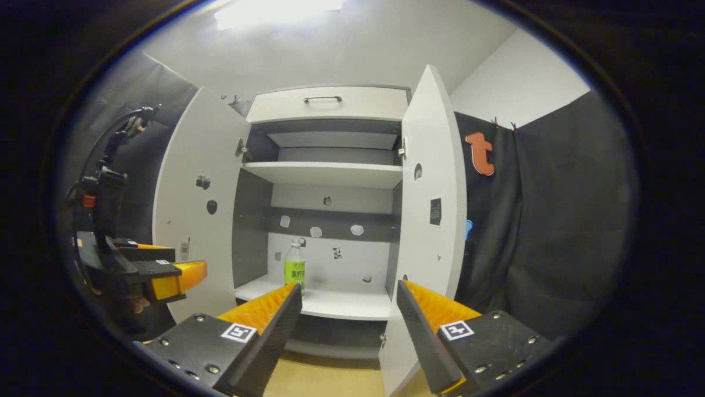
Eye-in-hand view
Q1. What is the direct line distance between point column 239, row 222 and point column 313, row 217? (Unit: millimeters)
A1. 300

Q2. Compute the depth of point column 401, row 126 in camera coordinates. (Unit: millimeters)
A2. 526

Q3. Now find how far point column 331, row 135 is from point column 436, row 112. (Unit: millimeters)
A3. 448

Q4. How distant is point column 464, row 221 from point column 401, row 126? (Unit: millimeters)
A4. 438

